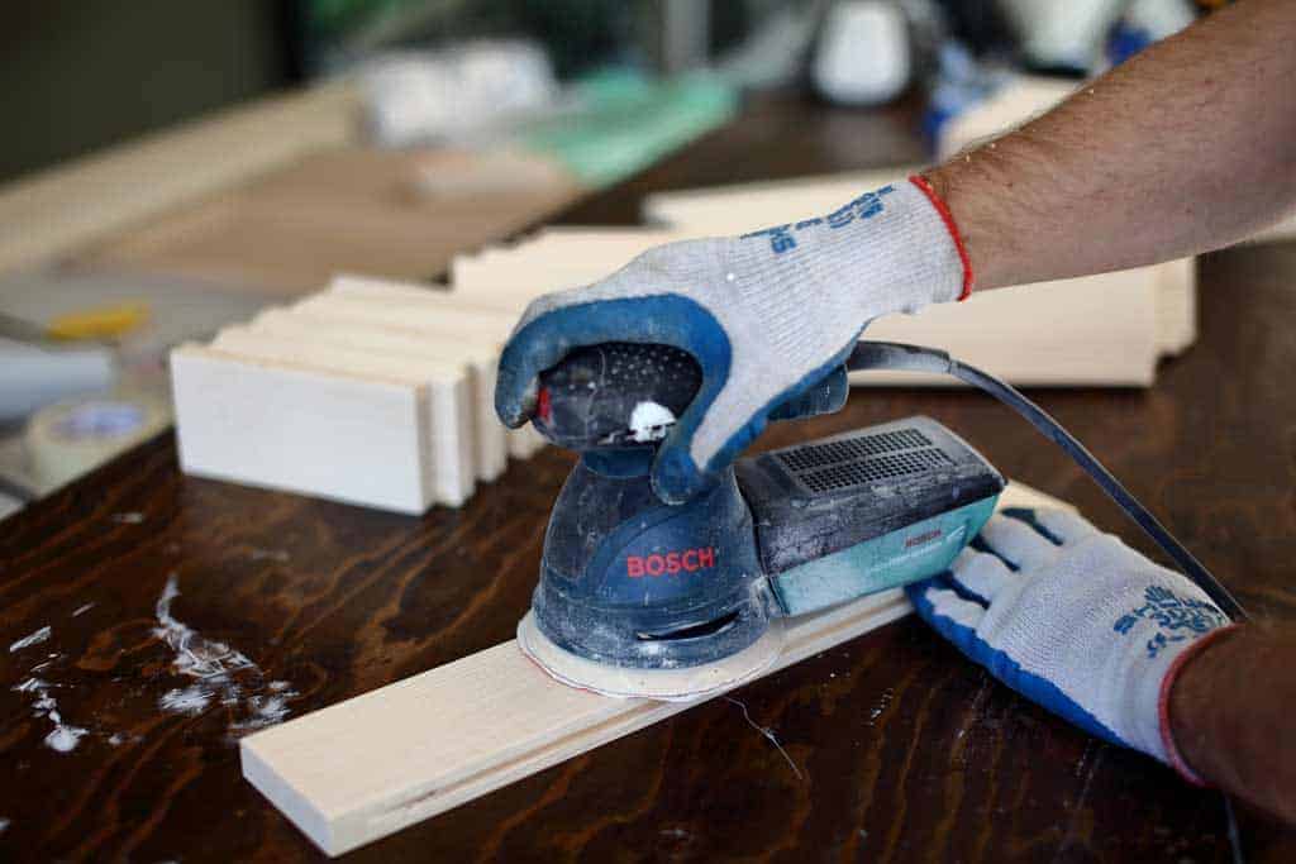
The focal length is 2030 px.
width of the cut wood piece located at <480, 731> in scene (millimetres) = 67
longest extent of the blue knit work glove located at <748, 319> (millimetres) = 239
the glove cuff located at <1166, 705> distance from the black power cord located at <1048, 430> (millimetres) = 189
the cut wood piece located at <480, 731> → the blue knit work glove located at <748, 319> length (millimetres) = 246
